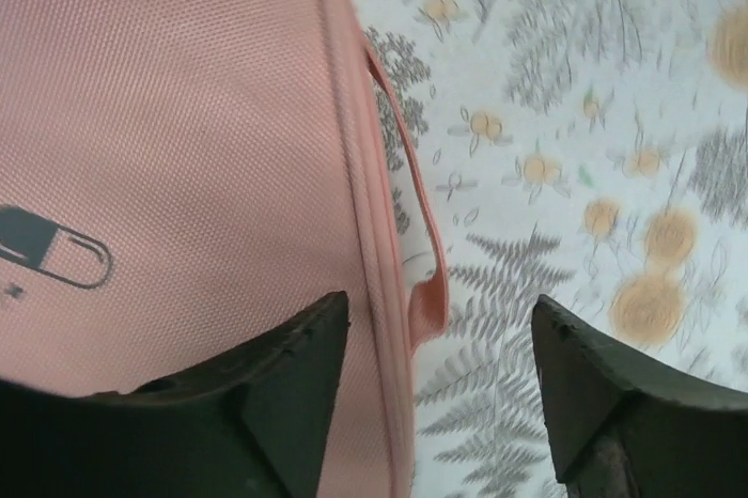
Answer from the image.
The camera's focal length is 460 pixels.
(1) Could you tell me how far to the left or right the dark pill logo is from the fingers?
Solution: Estimate: 12.9 centimeters to the left.
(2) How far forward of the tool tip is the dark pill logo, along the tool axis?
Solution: About 1.2 centimeters along the axis.
